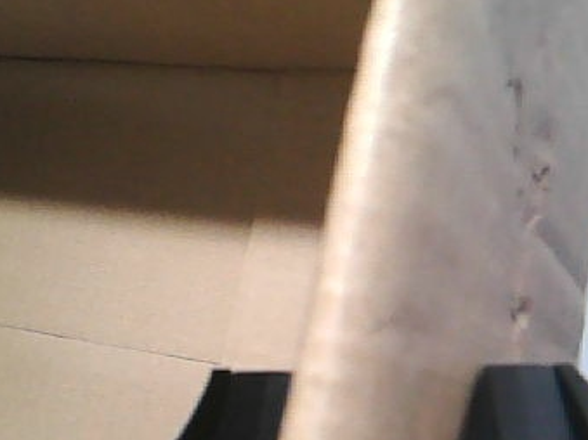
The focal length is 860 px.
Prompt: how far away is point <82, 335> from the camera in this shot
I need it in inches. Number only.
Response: 14.8

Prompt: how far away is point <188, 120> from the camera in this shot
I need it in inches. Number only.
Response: 14.8

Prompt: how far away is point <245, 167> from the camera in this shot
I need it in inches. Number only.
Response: 14.2

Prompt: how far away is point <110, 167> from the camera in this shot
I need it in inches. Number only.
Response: 15.4

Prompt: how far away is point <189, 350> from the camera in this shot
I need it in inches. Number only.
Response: 13.7

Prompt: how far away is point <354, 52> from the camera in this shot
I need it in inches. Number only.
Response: 13.5

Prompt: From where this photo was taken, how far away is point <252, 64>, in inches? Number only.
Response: 13.1

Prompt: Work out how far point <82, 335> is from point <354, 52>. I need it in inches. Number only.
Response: 6.5

